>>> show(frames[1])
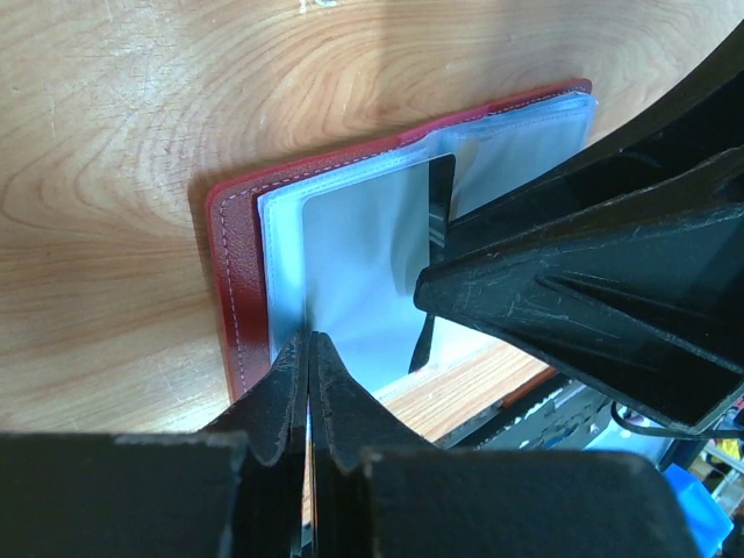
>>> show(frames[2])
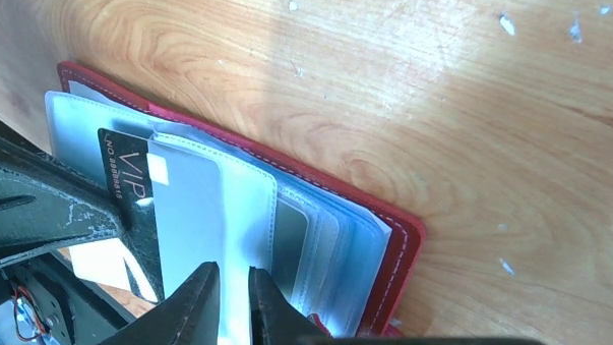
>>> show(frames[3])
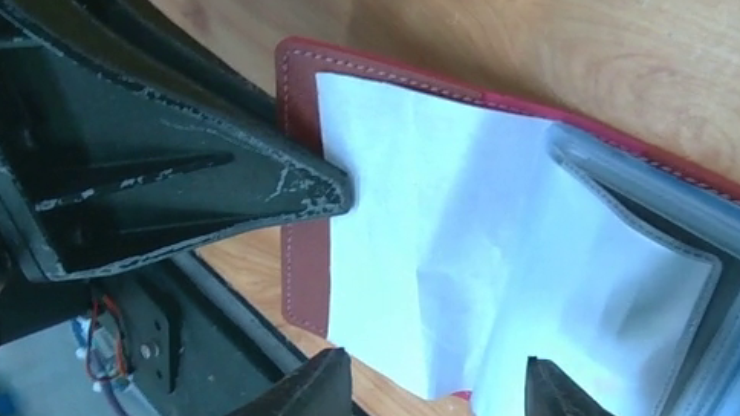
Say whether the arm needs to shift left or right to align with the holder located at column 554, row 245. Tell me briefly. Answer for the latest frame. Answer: My answer: right.
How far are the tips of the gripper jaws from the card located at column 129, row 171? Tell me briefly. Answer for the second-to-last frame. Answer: About 55 millimeters from the card located at column 129, row 171.
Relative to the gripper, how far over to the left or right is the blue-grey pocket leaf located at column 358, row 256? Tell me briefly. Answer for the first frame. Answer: About 14 millimeters to the right, I think.
